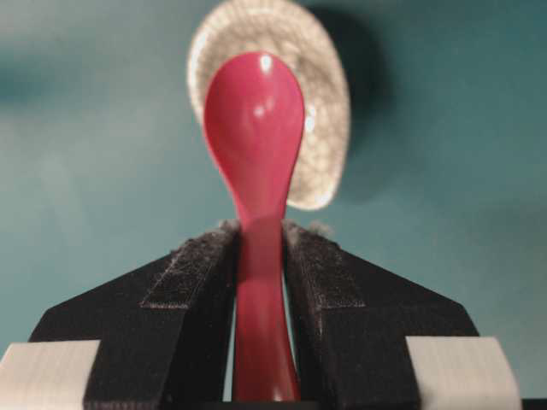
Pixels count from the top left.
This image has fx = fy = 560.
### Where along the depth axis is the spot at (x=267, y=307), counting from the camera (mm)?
144 mm

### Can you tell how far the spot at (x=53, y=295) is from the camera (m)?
0.305 m

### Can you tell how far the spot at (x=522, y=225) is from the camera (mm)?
232 mm

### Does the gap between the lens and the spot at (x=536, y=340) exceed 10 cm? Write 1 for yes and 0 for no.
1

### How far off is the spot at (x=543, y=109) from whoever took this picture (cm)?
22.1 cm

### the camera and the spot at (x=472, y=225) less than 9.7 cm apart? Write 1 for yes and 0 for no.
0

